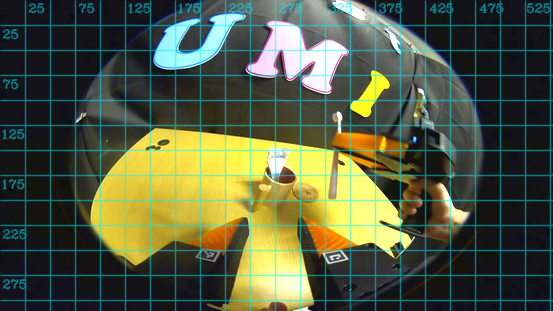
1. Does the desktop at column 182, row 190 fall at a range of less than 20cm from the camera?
No
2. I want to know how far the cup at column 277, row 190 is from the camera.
30.5cm
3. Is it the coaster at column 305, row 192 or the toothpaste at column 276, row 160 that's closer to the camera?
The toothpaste
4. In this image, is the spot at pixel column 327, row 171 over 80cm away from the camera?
No
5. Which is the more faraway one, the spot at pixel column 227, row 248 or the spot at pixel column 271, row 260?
The spot at pixel column 271, row 260
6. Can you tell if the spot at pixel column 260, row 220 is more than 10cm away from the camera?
Yes
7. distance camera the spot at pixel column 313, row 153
69.3cm
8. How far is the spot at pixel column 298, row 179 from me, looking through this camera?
47.6cm
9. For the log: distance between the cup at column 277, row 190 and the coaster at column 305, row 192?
15.3cm
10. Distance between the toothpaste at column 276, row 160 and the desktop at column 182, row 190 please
26.8cm
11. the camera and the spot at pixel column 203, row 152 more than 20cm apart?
Yes
